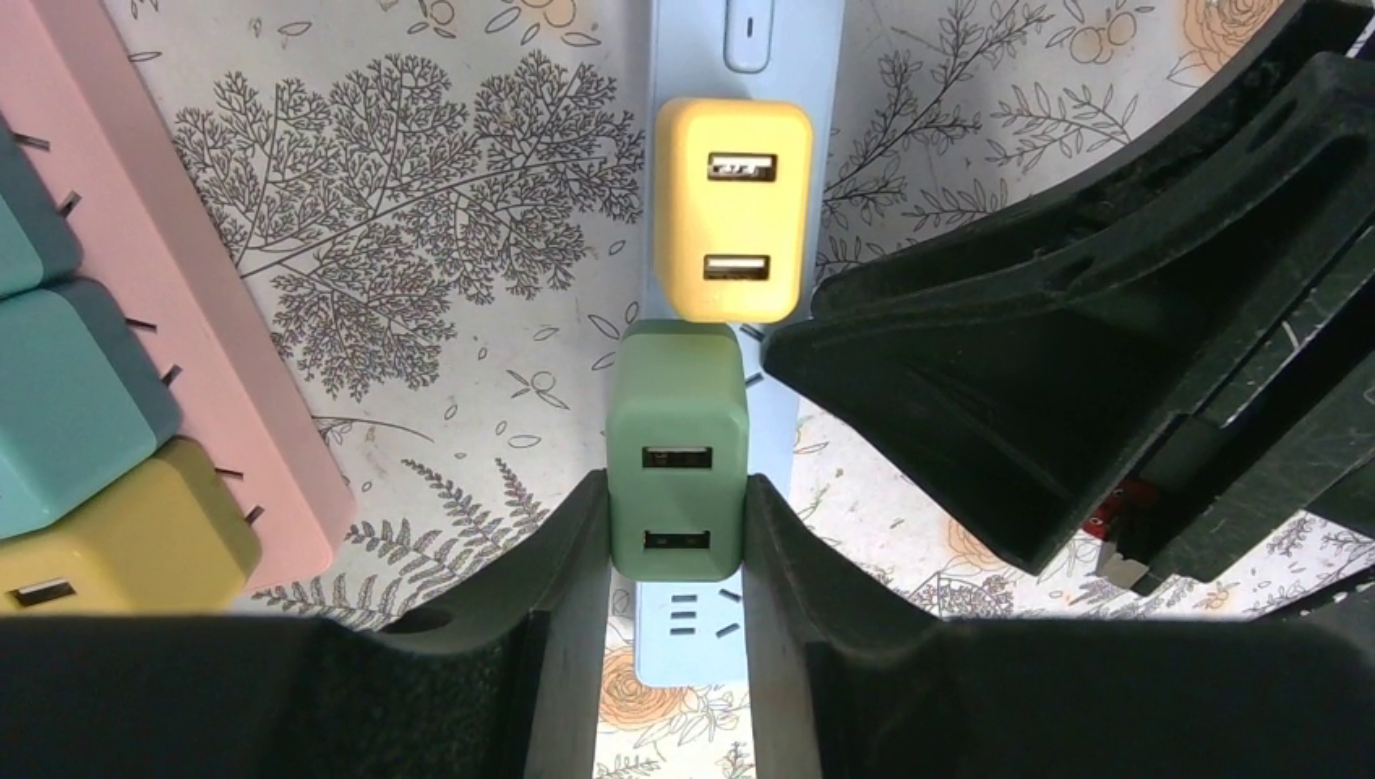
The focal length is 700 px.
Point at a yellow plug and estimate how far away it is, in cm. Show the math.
Location: (732, 145)
Edges: (732, 101), (732, 322)
Size in pixels = 322 - 101 = 221 px
True size ≈ 3.9 cm
Depth = focal length × true size / size in pixels = 700 × 3.9 / 221 = 12.4 cm
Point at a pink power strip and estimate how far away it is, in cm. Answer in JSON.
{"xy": [73, 96], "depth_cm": 14.5}
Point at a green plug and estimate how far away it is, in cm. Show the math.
Location: (680, 413)
Edges: (608, 450), (746, 450)
Size in pixels = 746 - 608 = 138 px
True size ≈ 2.4 cm
Depth = focal length × true size / size in pixels = 700 × 2.4 / 138 = 12.2 cm
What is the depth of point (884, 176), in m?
0.199
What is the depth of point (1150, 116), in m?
0.201
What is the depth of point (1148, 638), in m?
0.034
